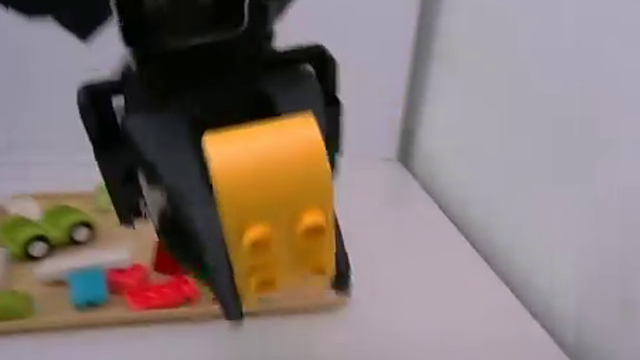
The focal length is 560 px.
Q1. Of two statements, 'the car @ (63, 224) is left of the centre' and 'the car is right of the centre', which is true, the first or the second?
A1. the first

Q2. Which side of the small orange-yellow plastic block @ (271, 177), right or left in the camera view, faces away from the car?
A2. right

